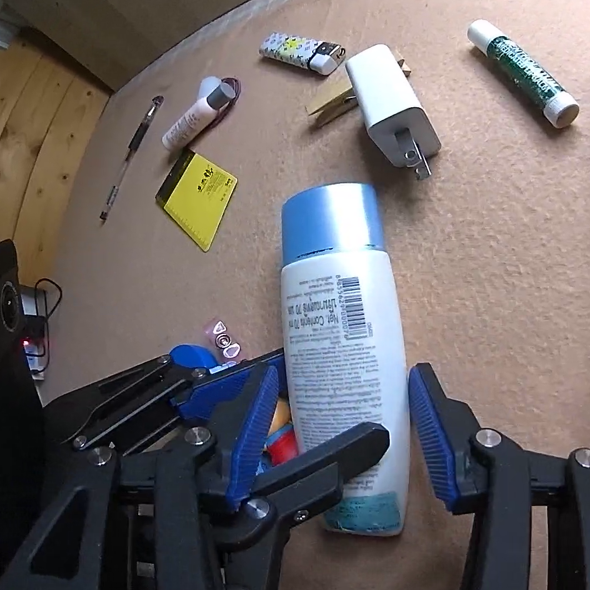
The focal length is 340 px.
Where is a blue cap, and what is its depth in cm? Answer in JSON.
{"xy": [333, 221], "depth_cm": 12.7}
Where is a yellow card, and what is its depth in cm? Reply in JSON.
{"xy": [198, 197], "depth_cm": 21.9}
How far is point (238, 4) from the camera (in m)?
0.28
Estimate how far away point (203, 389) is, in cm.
12.6
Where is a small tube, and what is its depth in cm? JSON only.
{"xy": [195, 114], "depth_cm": 21.8}
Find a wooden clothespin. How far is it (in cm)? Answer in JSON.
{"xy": [331, 105], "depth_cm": 16.4}
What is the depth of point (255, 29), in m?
0.24
